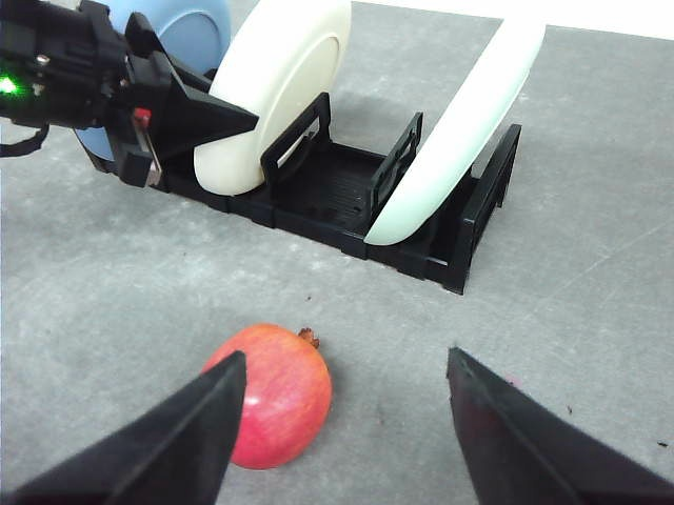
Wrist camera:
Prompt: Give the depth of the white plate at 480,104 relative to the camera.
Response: 24.4 centimetres

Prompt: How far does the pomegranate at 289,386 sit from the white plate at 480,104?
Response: 17.8 centimetres

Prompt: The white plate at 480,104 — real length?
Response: 15.0 centimetres

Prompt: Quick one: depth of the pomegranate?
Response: 25.5 centimetres

